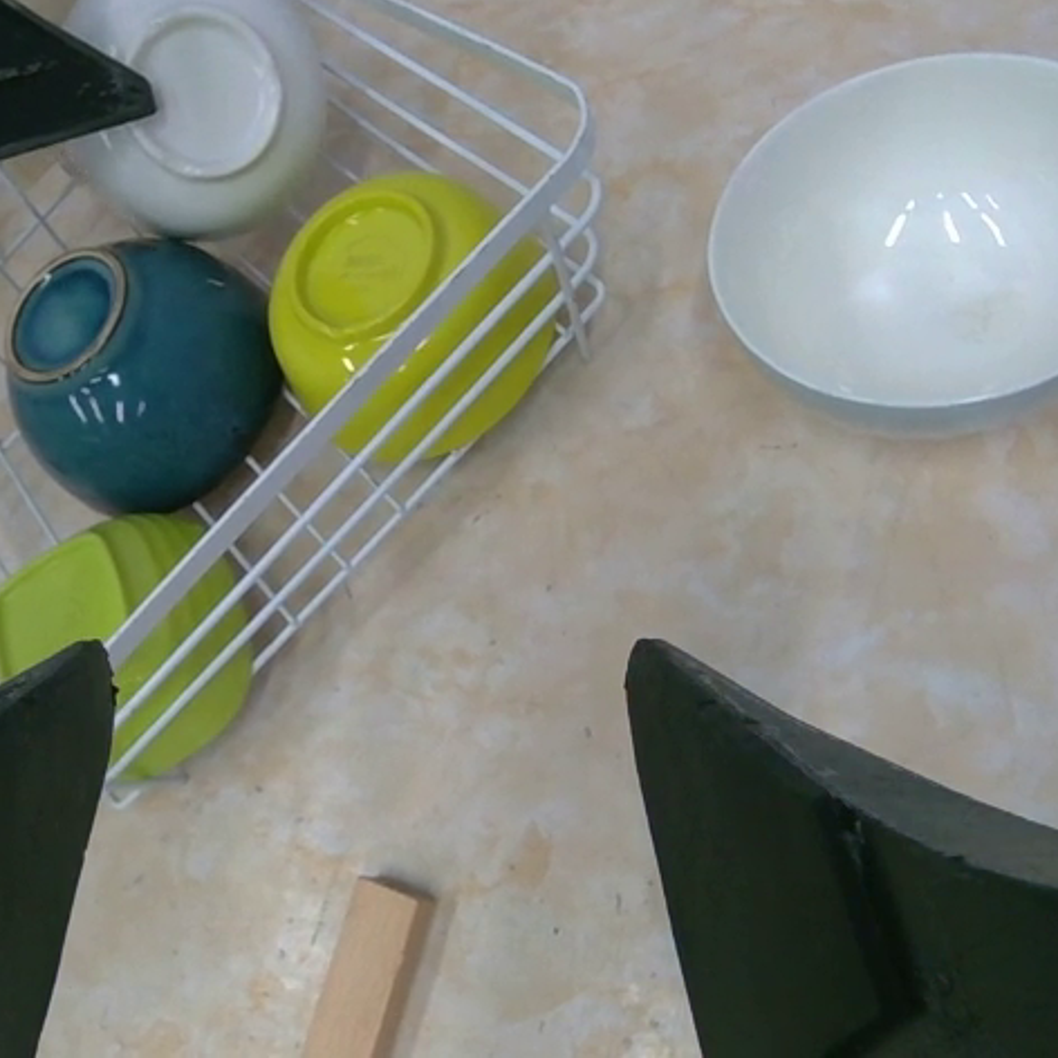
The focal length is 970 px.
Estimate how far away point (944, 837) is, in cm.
7.6
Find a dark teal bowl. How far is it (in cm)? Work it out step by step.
Pixel: (146, 375)
Endpoints: (117, 245), (170, 509)
Size in the image = √((170 - 117)² + (509 - 245)²) = 269 px
Actual size ≈ 10.6 cm
Depth = focal length × actual size / size in the image = 970 × 10.6 / 269 = 38.2 cm
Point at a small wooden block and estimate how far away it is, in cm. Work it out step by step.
Pixel: (384, 924)
Endpoints: (330, 964), (409, 989)
Size in the image = √((409 - 330)² + (989 - 964)²) = 83 px
Actual size ≈ 2.8 cm
Depth = focal length × actual size / size in the image = 970 × 2.8 / 83 = 32.7 cm
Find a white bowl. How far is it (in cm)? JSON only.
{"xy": [951, 218], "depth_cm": 30.7}
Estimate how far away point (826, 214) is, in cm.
31.7
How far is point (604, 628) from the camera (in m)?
0.342
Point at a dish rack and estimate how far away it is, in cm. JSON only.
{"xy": [483, 126], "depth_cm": 44.4}
